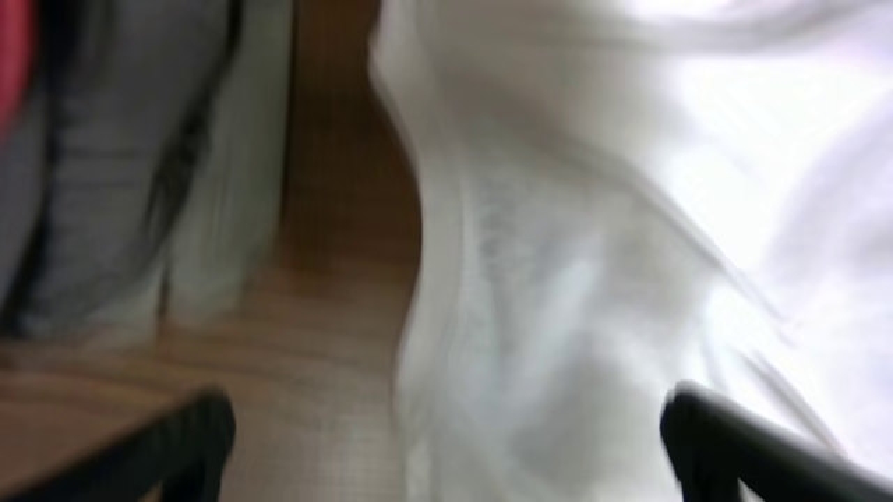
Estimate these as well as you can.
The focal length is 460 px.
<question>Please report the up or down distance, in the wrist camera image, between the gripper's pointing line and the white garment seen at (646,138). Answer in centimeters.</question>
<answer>up 3.4</answer>
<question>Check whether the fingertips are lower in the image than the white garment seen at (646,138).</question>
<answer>yes</answer>
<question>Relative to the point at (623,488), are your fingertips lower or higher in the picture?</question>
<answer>higher</answer>
